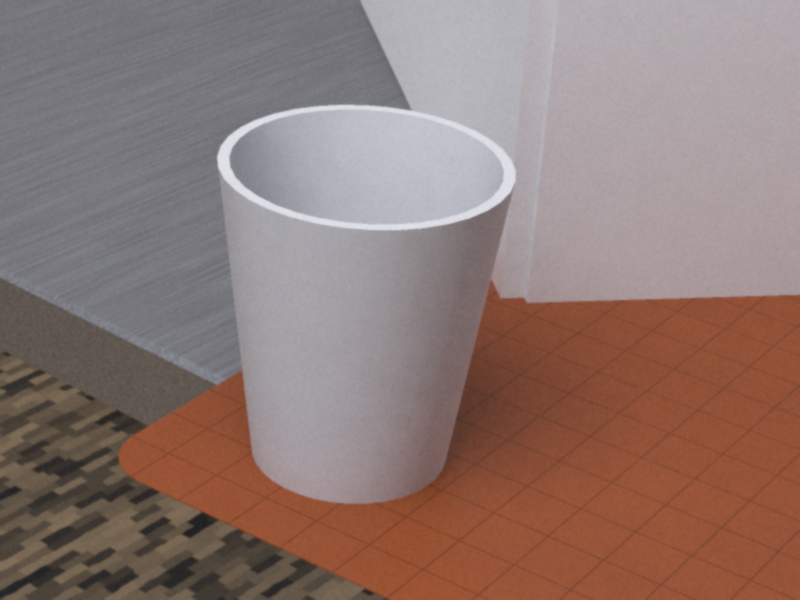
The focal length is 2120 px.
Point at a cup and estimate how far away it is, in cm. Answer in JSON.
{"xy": [357, 294], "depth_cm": 52.0}
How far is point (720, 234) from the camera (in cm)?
66.7
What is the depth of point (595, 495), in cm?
57.0
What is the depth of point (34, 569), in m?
2.015
